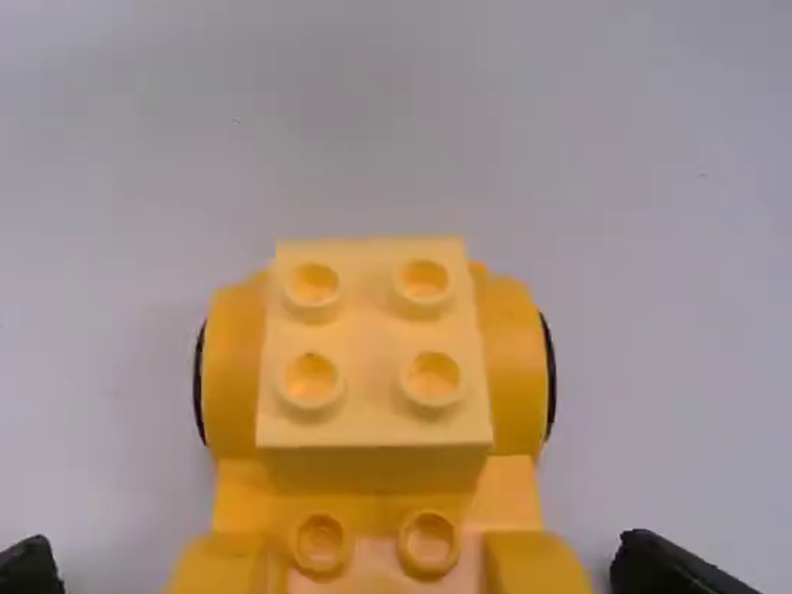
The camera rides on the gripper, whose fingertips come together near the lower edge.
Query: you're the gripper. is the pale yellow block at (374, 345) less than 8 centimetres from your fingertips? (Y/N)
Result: Y
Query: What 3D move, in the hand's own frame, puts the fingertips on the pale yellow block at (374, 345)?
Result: right 0.5 centimetres / up 3.6 centimetres / forward 0.8 centimetres
